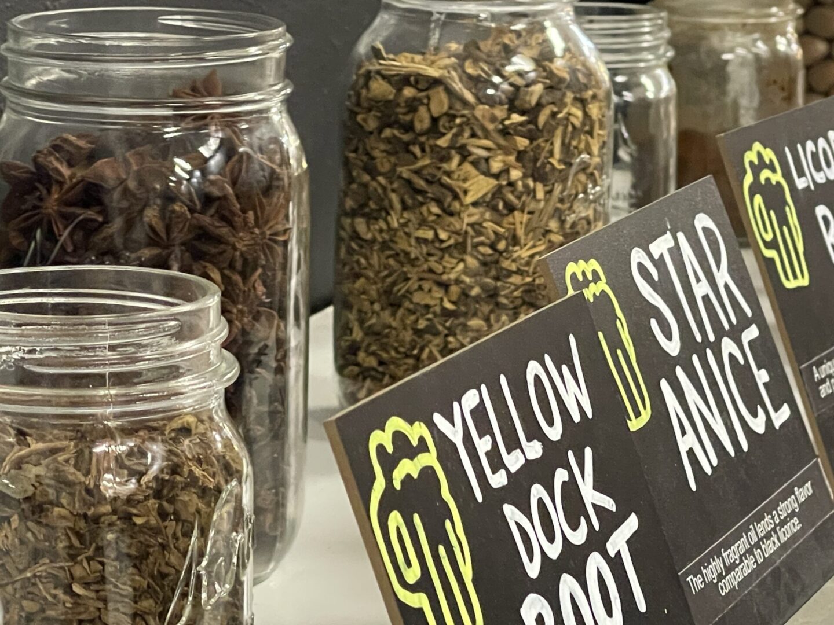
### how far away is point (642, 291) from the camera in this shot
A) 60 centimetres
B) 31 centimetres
A

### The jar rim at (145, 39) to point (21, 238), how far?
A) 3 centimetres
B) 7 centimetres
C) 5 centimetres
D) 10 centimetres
B

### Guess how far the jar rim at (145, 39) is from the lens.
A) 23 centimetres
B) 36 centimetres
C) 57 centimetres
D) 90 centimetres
C

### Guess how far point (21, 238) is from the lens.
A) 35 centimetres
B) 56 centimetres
B

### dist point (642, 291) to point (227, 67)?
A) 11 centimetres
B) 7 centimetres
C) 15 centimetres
C

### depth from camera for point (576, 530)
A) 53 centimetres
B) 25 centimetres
A

